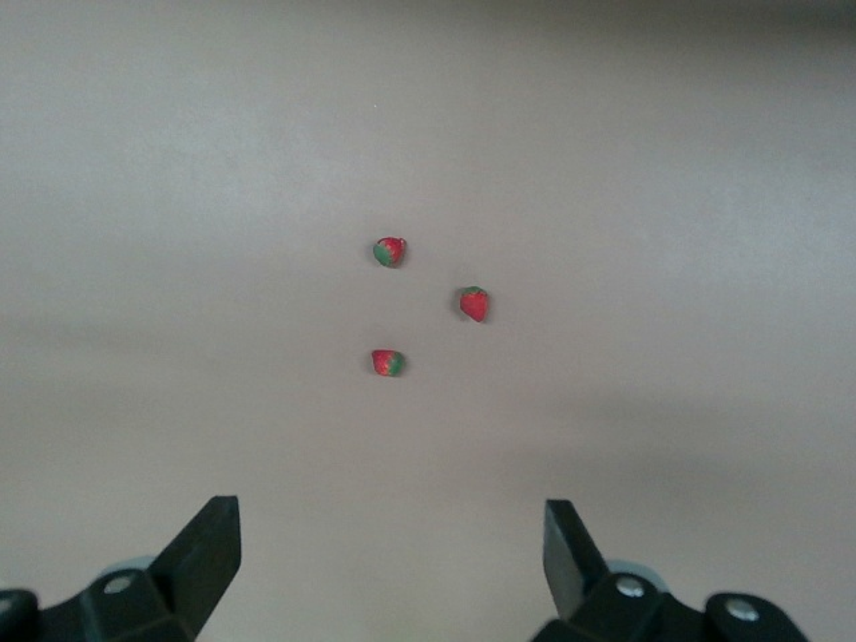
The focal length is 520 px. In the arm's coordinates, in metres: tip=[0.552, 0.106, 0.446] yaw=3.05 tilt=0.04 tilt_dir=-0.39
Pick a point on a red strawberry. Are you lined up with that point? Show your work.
Red strawberry: pixel (474, 297)
Where the gripper would land: (433, 334)
Offset right in the image ~ 0.046 m
Offset up in the image ~ 0.043 m
Image right, in the arm's axes = (cos(yaw), sin(yaw)) = (cos(3.05), sin(3.05)) = (-0.996, 0.091)
Image up, in the arm's axes = (-sin(yaw), cos(yaw)) = (-0.091, -0.996)
Move = offset right * image right + offset up * image up = 0.046 * (-0.996, 0.091) + 0.043 * (-0.091, -0.996) = (-0.050, -0.039) m
Goal = tip + move = (0.552, 0.106) + (-0.050, -0.039) = (0.502, 0.067) m
Distance to move = sqrt((-0.050)**2 + (-0.039)**2) = 0.063 m
Lined up (within 0.02 m)? 0.063 >= 0.02, so no
